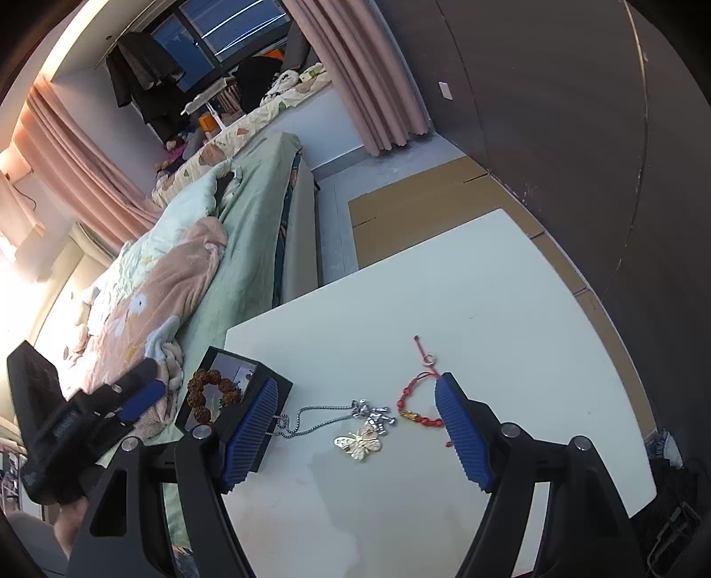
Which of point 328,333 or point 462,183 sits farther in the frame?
point 462,183

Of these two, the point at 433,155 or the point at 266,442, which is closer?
the point at 266,442

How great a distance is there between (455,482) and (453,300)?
177 mm

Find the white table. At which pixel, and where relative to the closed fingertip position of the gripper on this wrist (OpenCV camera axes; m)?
(489, 311), offset (0.130, -0.029, 0.115)

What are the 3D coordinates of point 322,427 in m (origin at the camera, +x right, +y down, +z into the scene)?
(-0.033, 0.124, 0.255)

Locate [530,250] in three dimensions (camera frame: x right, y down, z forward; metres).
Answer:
(0.193, -0.060, 0.253)

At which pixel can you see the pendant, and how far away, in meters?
[359,443], 0.230 meters

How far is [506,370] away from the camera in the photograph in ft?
0.680

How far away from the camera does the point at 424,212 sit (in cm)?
107.5

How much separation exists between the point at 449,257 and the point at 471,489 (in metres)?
0.244

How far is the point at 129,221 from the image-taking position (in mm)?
1508

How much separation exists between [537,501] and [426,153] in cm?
161.1

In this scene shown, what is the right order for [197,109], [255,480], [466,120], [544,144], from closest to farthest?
[255,480] → [544,144] → [466,120] → [197,109]

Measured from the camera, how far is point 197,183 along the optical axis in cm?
85.3

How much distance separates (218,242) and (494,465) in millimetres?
710

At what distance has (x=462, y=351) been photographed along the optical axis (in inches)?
9.33

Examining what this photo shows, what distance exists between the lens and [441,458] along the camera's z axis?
0.631 ft

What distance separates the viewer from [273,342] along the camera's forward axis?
35.4 cm

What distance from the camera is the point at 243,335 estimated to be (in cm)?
39.1
